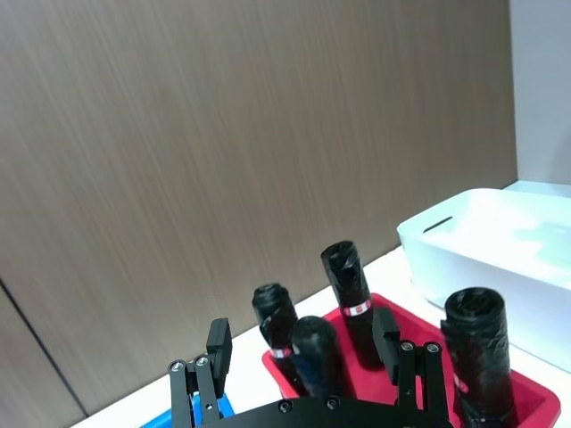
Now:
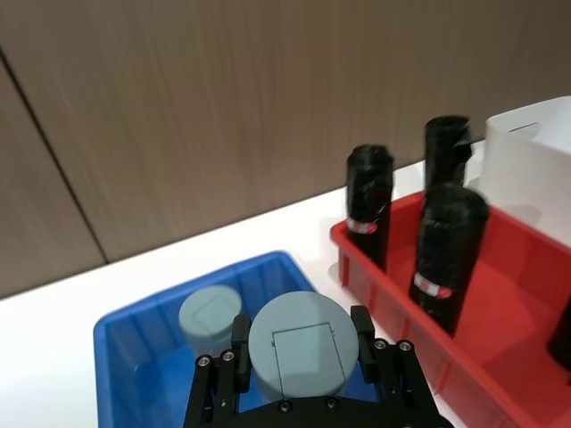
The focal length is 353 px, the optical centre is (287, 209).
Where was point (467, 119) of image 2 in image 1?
[351, 242]
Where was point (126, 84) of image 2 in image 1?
[90, 262]
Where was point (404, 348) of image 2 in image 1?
on the gripper
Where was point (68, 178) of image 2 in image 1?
[47, 345]
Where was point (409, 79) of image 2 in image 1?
[335, 202]
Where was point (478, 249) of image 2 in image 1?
[340, 367]
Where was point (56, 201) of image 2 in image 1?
[38, 367]
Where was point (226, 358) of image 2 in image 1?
on the gripper
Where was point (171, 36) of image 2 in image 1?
[122, 220]
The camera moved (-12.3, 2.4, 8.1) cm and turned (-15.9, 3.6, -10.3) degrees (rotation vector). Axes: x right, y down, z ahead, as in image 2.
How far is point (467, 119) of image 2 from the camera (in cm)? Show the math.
Same point in image 1: (351, 242)
Lens distortion: small
Without the rotation = (351, 242) rotated by (15.9, -3.6, 10.3) degrees = (331, 153)
Shift in x = 331 - 467 = -136 px
Pixels from centre = 331 - 287 = 44 px
Depth = (focal length * move right - pixels from centre * move ahead) / shift = (353 * (-12.3) - 44 * 8.1) / (-136) = (-4341.9 - 356.4) / (-136) = -4698.3 / (-136) = 34.5 cm
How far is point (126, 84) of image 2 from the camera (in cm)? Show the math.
Same point in image 1: (90, 262)
Lens distortion: small
Without the rotation = (90, 262) rotated by (15.9, -3.6, 10.3) degrees = (60, 124)
Shift in x = 60 - 126 = -66 px
Pixels from centre = 60 - 287 = -227 px
Depth = (focal length * move right - pixels from centre * move ahead) / shift = (353 * (-12.3) - (-227) * 8.1) / (-66) = (-4341.9 - (-1838.7)) / (-66) = -2503.2 / (-66) = 37.9 cm
